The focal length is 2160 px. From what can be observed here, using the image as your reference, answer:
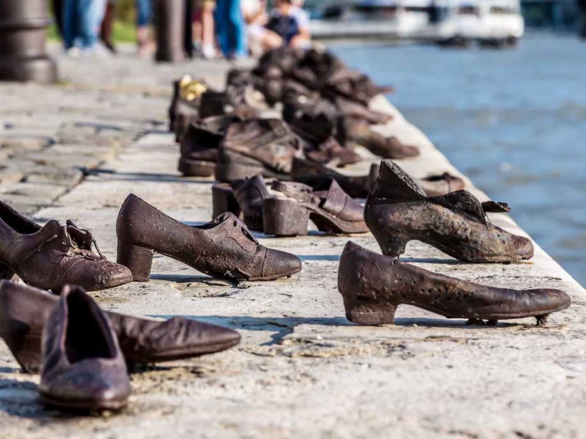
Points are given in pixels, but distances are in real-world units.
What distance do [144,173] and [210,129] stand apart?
504 millimetres

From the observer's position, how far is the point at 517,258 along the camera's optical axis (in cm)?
663

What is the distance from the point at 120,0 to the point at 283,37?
43.3m

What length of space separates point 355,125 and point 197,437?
7799 mm

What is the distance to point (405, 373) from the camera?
4434 mm

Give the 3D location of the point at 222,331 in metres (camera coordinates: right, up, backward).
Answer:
(-0.14, -0.23, -4.39)

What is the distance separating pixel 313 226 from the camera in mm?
8102

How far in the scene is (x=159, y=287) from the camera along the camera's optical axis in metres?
5.94

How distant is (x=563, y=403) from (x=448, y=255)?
2795 millimetres

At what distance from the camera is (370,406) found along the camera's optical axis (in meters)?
4.05

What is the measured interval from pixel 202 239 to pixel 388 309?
0.96 metres

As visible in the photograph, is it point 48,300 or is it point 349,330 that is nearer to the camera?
point 48,300

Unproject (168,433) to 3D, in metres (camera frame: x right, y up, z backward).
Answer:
(-0.22, -0.37, -3.75)

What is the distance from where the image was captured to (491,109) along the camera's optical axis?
35.3 meters

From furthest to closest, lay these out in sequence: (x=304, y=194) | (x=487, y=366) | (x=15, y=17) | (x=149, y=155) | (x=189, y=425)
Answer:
(x=15, y=17), (x=149, y=155), (x=304, y=194), (x=487, y=366), (x=189, y=425)

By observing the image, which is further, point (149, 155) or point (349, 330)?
point (149, 155)

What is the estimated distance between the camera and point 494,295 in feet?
16.7

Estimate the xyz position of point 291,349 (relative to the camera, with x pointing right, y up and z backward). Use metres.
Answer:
(0.00, -0.29, -4.75)

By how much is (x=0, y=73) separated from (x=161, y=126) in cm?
610

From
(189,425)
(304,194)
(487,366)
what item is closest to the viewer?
(189,425)

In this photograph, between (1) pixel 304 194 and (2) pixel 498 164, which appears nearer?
(1) pixel 304 194

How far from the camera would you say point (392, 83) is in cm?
4491

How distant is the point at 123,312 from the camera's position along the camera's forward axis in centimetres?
533
